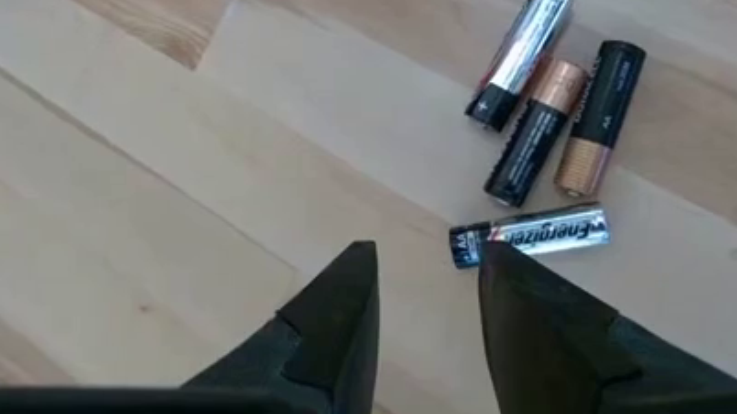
### Along the gripper's pointing direction, how far is the fingertip plane from the silver-and-black battery seen at (530,235)? (Unit: inches) Reply in plain English.
Close to 2.8 in.

### How far is the silver-and-black battery seen at (530,235) displaced sideways from the gripper fingers? (Unit: inches) Reply in plain English.
1.6 in right, roughly.

